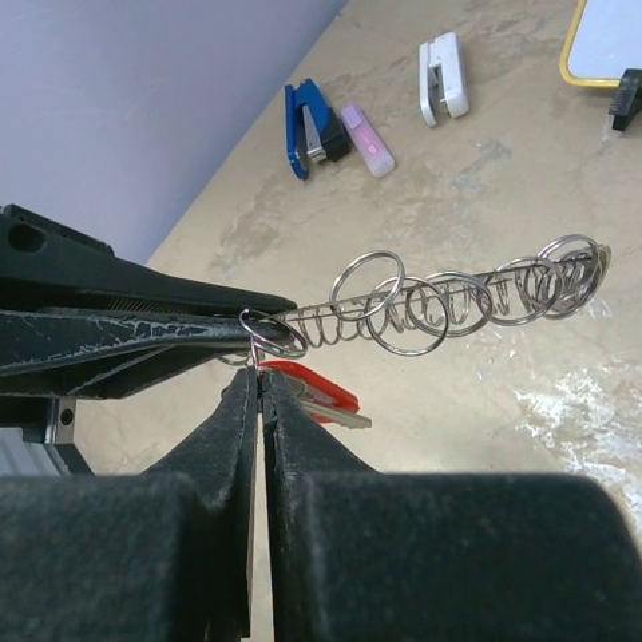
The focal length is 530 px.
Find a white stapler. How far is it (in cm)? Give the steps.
Pixel: (442, 76)
Endpoints: (420, 82), (462, 75)
Span in pixels = √((462 - 420)² + (82 - 75)²) = 43 px
Physical span ≈ 3.9 cm
Depth = focal length · physical span / span in pixels = 530 · 3.9 / 43 = 48.1 cm
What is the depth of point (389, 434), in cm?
37.8
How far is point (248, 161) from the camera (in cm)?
66.7
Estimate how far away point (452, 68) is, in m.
0.49
